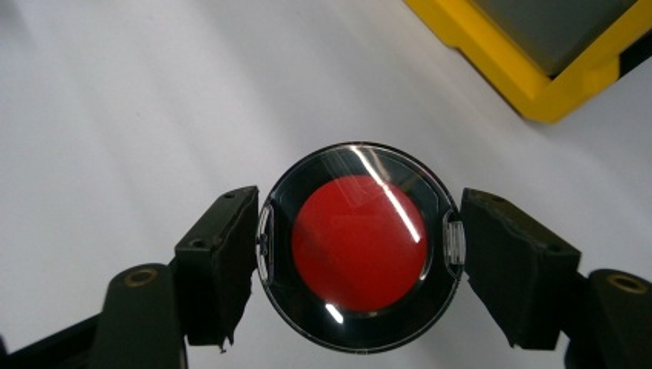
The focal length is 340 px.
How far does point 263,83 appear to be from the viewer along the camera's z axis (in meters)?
0.215

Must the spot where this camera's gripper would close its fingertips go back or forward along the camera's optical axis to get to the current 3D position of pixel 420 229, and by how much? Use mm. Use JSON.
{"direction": "back", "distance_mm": 28}

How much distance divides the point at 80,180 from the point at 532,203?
27.0 centimetres

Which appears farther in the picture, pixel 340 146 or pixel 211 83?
pixel 211 83

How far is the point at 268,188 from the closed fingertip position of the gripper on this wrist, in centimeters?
9.5

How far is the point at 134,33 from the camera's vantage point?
0.233 meters

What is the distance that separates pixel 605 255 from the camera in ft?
0.580

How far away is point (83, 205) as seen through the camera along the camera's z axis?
203mm

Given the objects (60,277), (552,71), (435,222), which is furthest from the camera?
(60,277)

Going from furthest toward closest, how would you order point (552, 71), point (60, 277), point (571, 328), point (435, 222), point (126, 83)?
point (126, 83), point (60, 277), point (552, 71), point (435, 222), point (571, 328)

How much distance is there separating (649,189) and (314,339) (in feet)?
0.694

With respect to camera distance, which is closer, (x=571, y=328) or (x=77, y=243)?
(x=571, y=328)

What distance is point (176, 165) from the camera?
20.5 centimetres

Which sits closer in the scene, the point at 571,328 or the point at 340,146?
the point at 571,328

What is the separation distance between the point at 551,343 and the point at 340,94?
0.172 metres

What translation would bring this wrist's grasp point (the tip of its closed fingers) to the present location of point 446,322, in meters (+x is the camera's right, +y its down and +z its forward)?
(0.054, 0.065, 0.060)

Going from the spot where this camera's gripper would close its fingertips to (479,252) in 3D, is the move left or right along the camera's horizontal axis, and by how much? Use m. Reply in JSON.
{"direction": "right", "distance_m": 0.029}

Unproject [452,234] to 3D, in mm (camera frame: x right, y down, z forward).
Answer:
(32, 13, 83)

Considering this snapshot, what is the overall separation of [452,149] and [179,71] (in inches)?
7.20

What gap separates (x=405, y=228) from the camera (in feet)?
0.278

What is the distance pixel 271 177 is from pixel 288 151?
19mm

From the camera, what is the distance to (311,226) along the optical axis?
0.085 metres

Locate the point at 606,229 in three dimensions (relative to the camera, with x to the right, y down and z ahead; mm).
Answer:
(153, 25, 180)

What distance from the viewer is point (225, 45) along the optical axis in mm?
225

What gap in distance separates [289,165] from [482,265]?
0.449 feet

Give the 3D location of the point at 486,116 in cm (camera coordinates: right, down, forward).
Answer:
(9.7, -4.1, 20.0)

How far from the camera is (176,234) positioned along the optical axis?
7.64 inches
